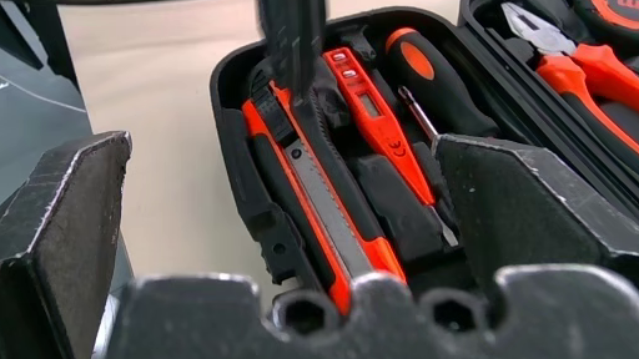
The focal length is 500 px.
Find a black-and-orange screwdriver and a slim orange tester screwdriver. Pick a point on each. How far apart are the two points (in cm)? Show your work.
Black-and-orange screwdriver: pixel (419, 74), depth: about 25.6 cm
Slim orange tester screwdriver: pixel (358, 94), depth: about 25.5 cm
Gap across the image: about 3.4 cm
Depth gap = 25.6 - 25.5 = 0.1 cm
Distance = sqrt(gap across the image^2 + depth gap^2) = sqrt(3.4^2 + 0.1^2) = 3.4 cm
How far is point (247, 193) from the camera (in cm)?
21.8
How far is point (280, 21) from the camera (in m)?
0.224
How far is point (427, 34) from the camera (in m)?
0.280
